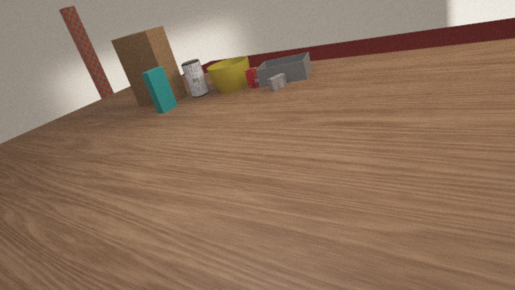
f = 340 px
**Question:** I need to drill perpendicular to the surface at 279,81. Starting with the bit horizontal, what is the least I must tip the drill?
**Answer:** Approx. 1°.

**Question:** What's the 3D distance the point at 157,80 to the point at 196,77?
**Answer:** Approx. 13.7 cm.

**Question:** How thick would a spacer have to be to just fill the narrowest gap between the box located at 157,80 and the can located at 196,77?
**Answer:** Approx. 7.0 cm.

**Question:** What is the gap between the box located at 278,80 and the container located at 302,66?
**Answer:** Approx. 1.7 cm.

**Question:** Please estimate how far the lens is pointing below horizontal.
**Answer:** Approx. 24°.

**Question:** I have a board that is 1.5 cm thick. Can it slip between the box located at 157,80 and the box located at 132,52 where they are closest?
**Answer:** Yes.

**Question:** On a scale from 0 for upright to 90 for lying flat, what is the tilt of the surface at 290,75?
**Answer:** Approx. 0°.

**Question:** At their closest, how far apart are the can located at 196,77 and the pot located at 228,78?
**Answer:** Approx. 2.9 cm.

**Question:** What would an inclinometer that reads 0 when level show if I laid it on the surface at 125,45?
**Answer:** Approx. 90°.

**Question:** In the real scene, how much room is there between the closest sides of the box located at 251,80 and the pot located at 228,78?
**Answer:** Approx. 1.0 cm.

